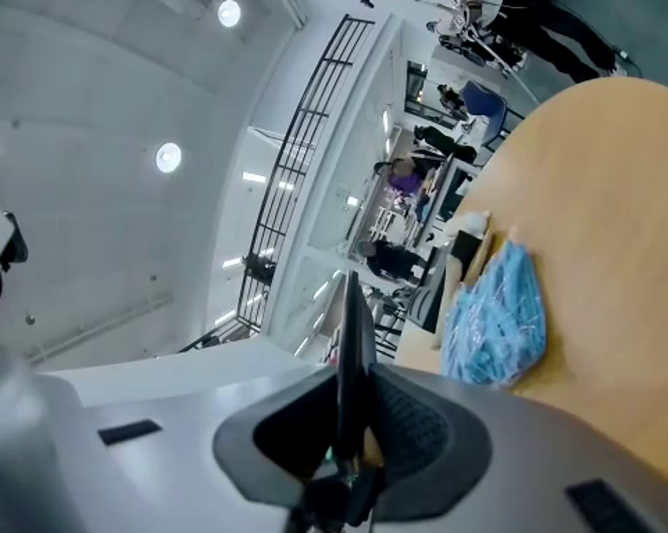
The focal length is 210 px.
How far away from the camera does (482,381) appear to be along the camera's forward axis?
210mm

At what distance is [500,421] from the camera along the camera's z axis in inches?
1.70

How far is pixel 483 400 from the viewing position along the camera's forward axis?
55mm

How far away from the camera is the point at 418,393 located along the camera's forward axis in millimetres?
67

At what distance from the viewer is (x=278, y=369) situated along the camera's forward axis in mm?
2402

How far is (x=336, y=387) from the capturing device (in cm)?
8.8
